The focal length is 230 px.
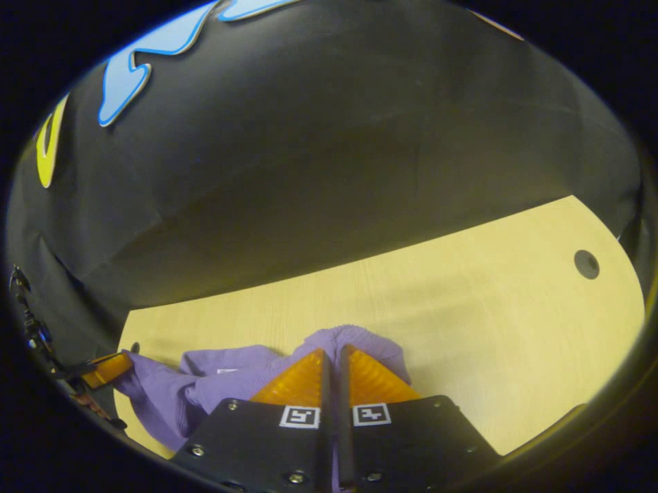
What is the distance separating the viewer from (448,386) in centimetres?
14.6

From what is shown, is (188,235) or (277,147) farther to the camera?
(188,235)

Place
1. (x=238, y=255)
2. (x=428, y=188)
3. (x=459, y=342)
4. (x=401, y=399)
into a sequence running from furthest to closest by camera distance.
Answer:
1. (x=238, y=255)
2. (x=428, y=188)
3. (x=459, y=342)
4. (x=401, y=399)

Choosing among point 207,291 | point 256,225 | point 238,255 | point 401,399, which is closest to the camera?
point 401,399

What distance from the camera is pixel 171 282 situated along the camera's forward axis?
1.128 ft

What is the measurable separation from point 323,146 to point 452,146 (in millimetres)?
136

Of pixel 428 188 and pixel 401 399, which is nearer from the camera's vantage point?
pixel 401 399

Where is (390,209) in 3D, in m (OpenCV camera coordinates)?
(0.072, -0.050, 0.248)

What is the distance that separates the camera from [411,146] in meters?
0.189

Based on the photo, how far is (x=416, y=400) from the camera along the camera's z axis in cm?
6.2

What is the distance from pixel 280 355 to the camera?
0.238 metres

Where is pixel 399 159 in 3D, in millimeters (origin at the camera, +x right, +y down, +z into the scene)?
(71, -100, 200)

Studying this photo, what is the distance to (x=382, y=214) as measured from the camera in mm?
254

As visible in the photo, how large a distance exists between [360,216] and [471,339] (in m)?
0.201

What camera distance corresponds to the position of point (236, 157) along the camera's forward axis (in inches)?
7.46

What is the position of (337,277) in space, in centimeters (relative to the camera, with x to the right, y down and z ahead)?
(1.2, 4.9, 30.1)

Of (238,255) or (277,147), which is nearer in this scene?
(277,147)

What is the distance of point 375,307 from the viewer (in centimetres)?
24.8

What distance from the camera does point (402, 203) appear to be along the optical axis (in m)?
0.243

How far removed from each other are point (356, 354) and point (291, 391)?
0.172 ft

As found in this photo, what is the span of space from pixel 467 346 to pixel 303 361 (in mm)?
168

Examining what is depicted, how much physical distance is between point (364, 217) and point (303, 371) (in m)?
0.201

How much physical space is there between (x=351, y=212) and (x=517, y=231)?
0.813ft
